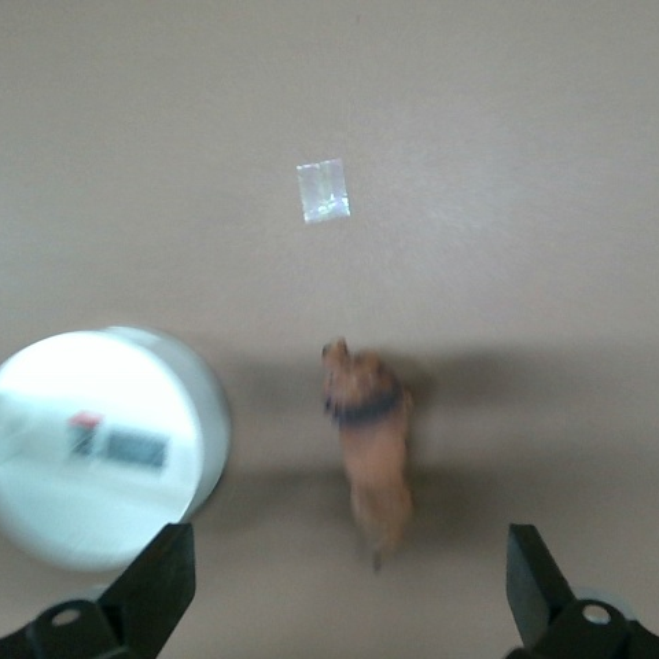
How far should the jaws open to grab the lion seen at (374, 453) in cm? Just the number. 3.2
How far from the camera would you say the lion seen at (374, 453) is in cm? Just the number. 23.6
